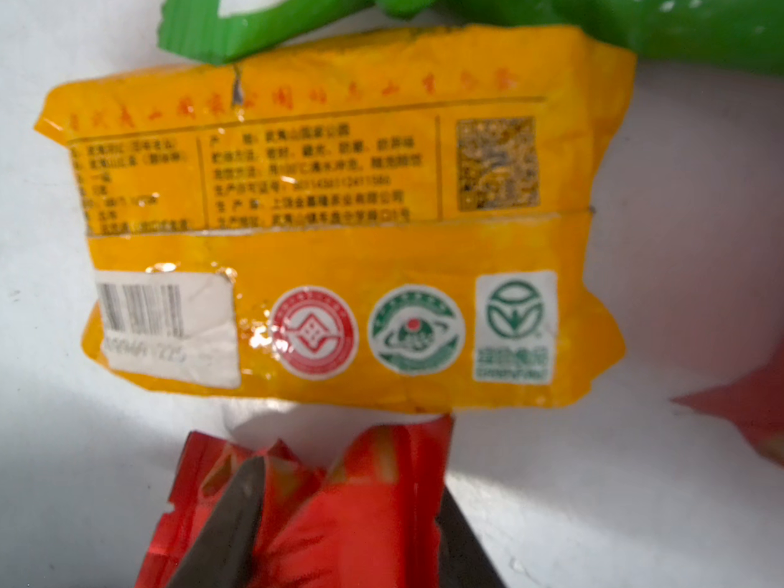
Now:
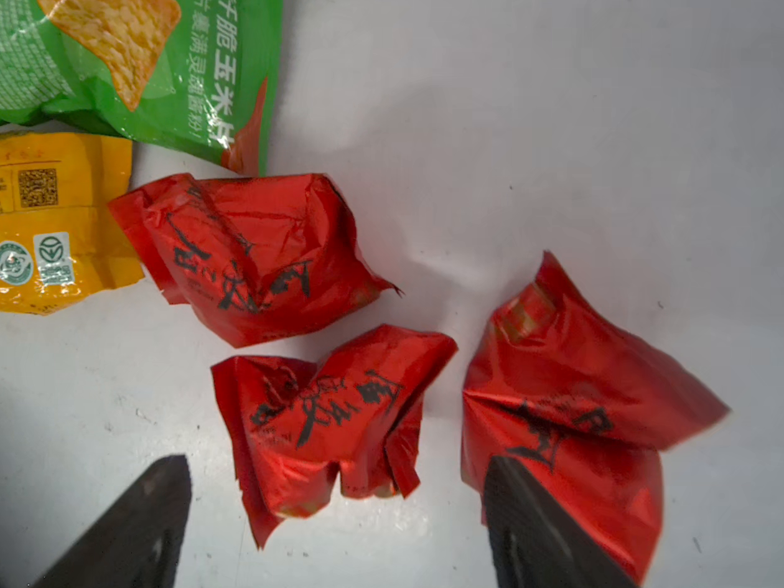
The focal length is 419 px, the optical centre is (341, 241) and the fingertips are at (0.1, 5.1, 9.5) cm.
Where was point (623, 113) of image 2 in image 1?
out of view
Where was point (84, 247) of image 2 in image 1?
[577, 304]
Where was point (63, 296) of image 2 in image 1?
[515, 405]
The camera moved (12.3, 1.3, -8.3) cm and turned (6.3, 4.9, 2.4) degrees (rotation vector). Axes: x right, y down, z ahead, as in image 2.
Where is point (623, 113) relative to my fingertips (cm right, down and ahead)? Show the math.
In image 1: out of view, so can't triangulate
Estimated depth ≈ 13.6 cm
Right of the camera ≈ 9.2 cm
Down from the camera ≈ -3.9 cm
Offset = (right, down, depth) - fingertips = (9.2, -3.9, 13.6) - (0.1, 5.1, 9.5) = (9.1, -9.0, 4.1) cm
Between the fingers? no
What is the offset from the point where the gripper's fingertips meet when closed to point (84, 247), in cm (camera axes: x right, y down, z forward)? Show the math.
In image 1: (577, 304)
Lens distortion: small
Corrected for the turn = (577, 304) rotated by (-6.3, -4.9, -2.4) degrees = (539, 339)
Parallax in x = 539 - 84 = 455 px
Pixels from centre = 539 - 341 = 198 px
Depth = (focal length * move right - pixels from centre * move ahead) / parallax = (419 * 12.3 - 198 * (-8.3)) / 455 = (5153.7 - (-1643.4)) / 455 = 6797.1 / 455 = 14.9 cm
Right of the camera = (x - centre x) * depth / focal length = (84 - 341) * 14.9 / 419 = -9.1 cm
Down from the camera = (y - centre y) * depth / focal length = (247 - 241) * 14.9 / 419 = 0.2 cm
Offset = (right, down, depth) - fingertips = (-9.1, 0.2, 14.9) - (0.1, 5.1, 9.5) = (-9.2, -4.9, 5.4) cm
Between the fingers? no
